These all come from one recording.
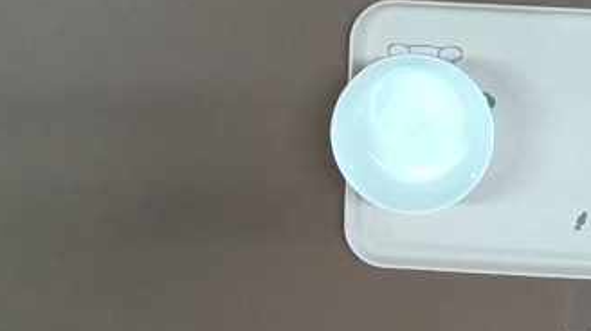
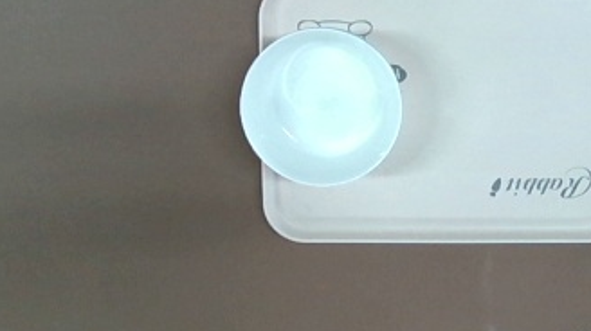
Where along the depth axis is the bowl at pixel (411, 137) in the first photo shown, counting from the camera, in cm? approx. 54.7cm
